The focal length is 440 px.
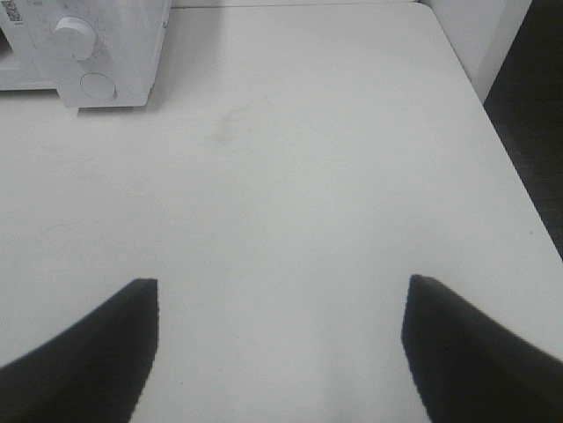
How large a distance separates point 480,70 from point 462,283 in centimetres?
30.1

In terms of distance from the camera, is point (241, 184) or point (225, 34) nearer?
point (241, 184)

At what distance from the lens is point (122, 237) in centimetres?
39.9

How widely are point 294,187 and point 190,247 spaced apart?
0.118 metres

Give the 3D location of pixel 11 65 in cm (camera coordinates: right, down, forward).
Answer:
(-27.2, -12.9, 44.8)

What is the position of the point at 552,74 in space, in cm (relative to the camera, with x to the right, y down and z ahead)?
(109.8, -48.1, 179.2)

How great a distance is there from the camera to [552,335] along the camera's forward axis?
336 mm

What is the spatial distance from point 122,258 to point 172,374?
115mm

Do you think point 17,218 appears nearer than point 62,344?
No

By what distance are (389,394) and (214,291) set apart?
153 millimetres

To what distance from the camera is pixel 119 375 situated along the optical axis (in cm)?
9.2

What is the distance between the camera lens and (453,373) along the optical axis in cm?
9.3

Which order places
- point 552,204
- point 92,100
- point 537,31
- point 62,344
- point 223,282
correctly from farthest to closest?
point 537,31
point 552,204
point 92,100
point 223,282
point 62,344

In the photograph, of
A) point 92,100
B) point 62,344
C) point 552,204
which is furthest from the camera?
point 552,204

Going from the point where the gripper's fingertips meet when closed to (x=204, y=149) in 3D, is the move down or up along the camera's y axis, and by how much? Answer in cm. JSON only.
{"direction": "up", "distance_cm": 7.9}

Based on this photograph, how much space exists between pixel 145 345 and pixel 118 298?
0.016 m

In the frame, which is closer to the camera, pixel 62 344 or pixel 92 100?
pixel 62 344

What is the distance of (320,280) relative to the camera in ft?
1.208

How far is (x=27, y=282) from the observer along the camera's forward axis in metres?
0.368

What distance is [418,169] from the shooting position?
45.5 centimetres

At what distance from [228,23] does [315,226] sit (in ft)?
1.290

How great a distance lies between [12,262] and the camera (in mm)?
382

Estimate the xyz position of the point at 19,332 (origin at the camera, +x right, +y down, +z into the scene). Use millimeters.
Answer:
(-200, 106, 339)

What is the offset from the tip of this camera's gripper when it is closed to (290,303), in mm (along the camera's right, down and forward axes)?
(7, 57, 234)

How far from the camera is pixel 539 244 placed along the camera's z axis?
39.2 cm

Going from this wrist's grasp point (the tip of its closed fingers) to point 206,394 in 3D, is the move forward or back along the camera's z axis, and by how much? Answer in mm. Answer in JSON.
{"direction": "forward", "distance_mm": 188}

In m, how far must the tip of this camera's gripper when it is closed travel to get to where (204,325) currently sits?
0.241
